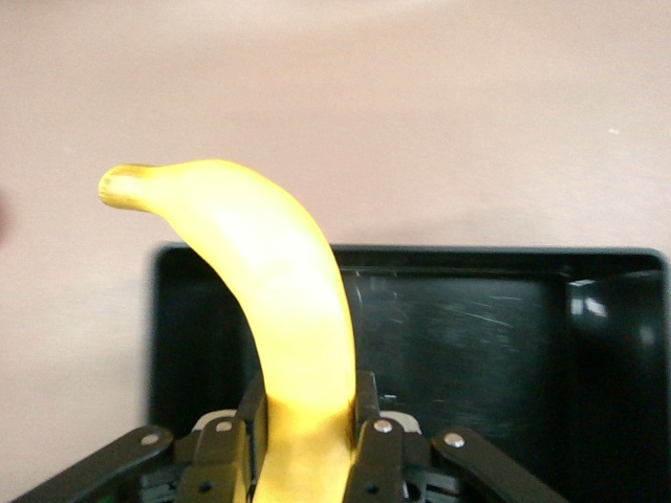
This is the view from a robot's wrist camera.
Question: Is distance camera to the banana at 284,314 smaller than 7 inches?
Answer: yes

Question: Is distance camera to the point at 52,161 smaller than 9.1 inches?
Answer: no

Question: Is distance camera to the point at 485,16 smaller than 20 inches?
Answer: yes

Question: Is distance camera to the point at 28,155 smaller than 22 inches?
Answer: yes

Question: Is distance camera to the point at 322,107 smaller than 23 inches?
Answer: yes

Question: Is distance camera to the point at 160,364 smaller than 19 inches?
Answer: yes

